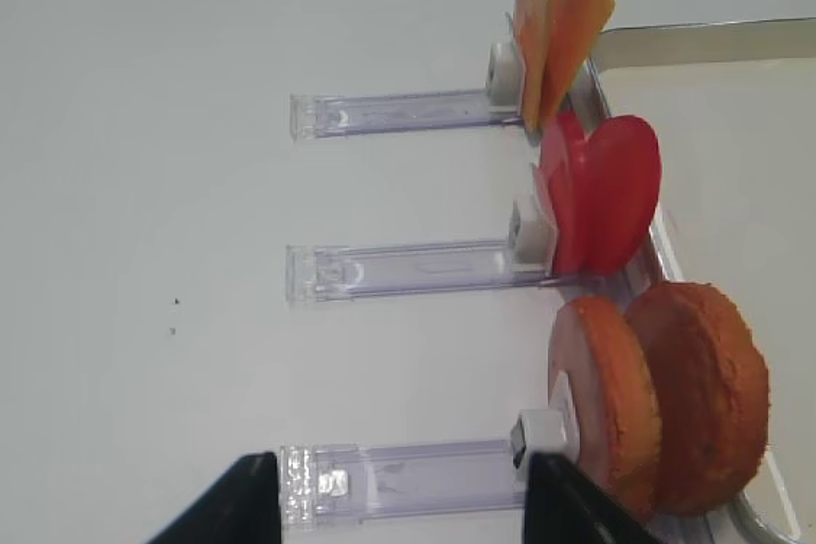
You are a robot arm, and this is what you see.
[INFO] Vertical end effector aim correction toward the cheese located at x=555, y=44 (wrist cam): Up.
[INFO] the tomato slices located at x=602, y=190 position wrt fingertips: Right 101 millimeters, then up 0 millimeters, then forward 240 millimeters.
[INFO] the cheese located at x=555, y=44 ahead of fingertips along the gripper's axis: 346 millimeters.
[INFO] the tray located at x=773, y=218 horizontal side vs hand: Right.
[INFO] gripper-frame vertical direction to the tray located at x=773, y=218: Down.
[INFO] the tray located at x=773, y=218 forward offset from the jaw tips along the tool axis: 305 millimeters.
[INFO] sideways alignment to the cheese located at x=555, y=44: Right 96 millimeters.
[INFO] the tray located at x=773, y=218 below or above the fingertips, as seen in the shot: Above.
